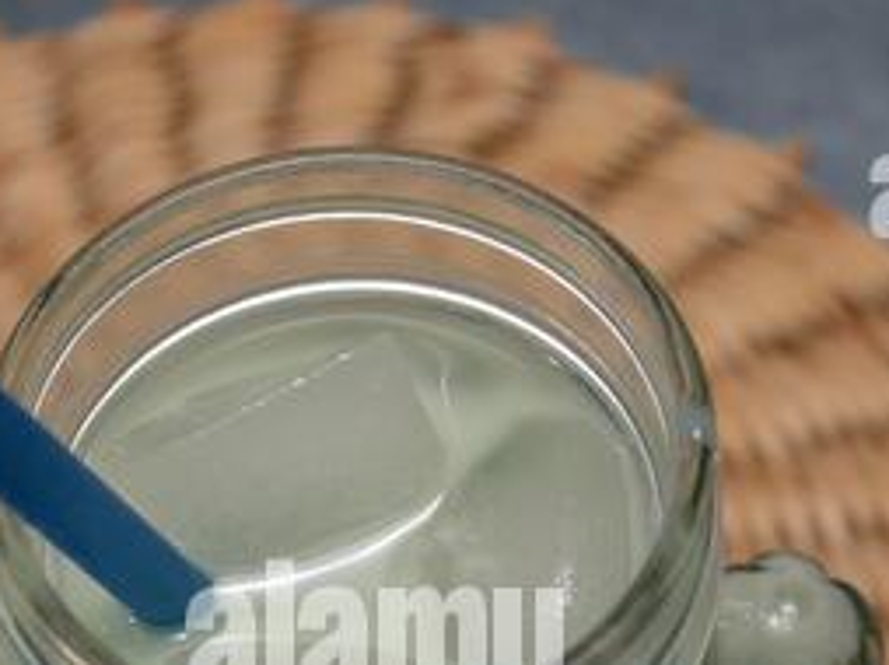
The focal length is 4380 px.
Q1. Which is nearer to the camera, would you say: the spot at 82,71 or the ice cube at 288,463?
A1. ice cube at 288,463

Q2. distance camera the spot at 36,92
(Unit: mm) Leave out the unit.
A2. 581

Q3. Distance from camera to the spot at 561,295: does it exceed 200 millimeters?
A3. yes

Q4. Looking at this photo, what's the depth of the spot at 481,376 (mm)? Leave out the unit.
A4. 482

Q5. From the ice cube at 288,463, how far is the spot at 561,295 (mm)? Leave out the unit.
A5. 36

